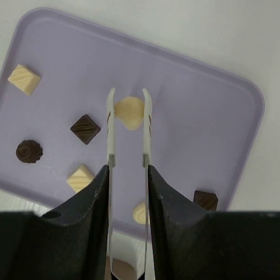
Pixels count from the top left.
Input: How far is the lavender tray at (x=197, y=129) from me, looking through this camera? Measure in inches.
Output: about 11.0in
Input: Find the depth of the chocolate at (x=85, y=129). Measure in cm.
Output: about 26.1cm
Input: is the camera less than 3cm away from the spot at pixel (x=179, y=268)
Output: no
